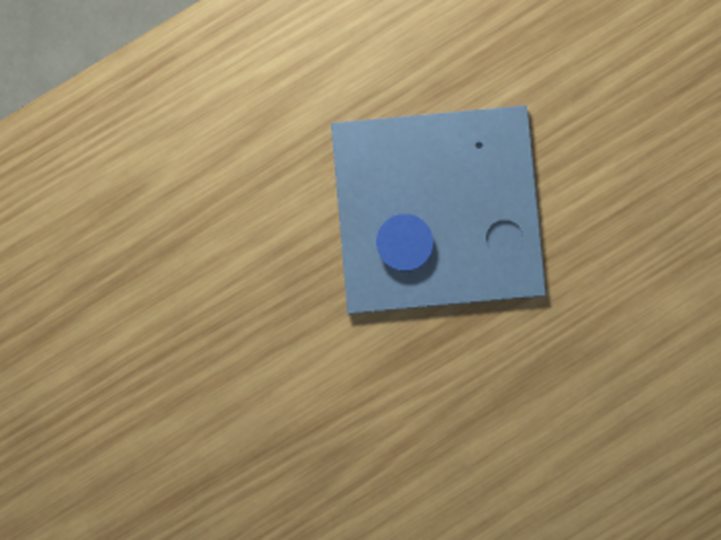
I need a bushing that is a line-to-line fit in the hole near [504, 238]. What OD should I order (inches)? 0.9 inches
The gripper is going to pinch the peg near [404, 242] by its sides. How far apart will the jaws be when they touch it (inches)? 1.4 inches
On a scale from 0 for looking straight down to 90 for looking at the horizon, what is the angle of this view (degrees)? 5 degrees
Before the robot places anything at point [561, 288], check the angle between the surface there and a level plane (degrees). 0 degrees
